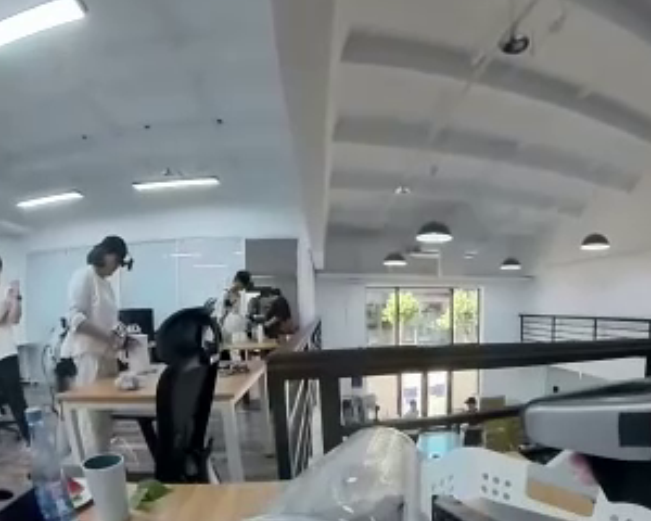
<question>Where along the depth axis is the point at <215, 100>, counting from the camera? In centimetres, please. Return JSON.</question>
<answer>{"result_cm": 395.0}</answer>
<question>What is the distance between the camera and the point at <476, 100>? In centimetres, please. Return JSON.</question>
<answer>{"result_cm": 362.5}</answer>
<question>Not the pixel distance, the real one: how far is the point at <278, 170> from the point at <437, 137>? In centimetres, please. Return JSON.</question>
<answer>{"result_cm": 248.6}</answer>
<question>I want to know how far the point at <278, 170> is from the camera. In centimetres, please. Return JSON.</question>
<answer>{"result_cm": 546.2}</answer>
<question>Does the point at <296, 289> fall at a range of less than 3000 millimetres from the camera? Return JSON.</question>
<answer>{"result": false}</answer>
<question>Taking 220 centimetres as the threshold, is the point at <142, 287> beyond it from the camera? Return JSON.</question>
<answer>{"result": true}</answer>
